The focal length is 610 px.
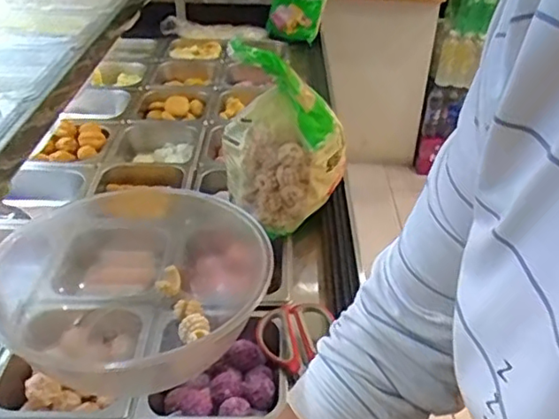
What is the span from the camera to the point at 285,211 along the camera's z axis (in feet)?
2.770

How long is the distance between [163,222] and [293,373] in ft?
1.177

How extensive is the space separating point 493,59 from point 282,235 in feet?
1.940

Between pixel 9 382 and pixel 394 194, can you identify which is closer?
pixel 9 382

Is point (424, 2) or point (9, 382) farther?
point (424, 2)

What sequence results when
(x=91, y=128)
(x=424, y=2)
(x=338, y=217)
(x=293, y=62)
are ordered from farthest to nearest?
(x=424, y=2), (x=293, y=62), (x=91, y=128), (x=338, y=217)

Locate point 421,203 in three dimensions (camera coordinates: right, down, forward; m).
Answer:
(0.087, -0.004, 0.373)

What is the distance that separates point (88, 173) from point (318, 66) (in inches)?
27.32

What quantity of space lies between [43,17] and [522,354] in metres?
1.032

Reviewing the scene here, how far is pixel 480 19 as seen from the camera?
7.186 feet

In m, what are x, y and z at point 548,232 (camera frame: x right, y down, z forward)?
(0.109, 0.009, 0.246)

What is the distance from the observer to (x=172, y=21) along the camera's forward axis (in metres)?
1.618

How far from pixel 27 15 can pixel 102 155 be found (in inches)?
11.08

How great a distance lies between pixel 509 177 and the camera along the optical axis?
0.276 meters

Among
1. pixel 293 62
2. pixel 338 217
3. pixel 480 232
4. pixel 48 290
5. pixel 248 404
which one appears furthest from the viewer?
pixel 293 62

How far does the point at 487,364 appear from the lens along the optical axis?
0.896 feet

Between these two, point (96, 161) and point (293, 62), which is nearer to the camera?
point (96, 161)

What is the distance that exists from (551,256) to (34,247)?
72.6cm

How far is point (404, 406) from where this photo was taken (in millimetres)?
408

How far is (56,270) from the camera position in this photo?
0.831m

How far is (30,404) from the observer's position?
0.652 metres

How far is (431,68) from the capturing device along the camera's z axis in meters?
2.454

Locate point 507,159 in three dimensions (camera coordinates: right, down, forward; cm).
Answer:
(10.3, -2.3, 27.7)
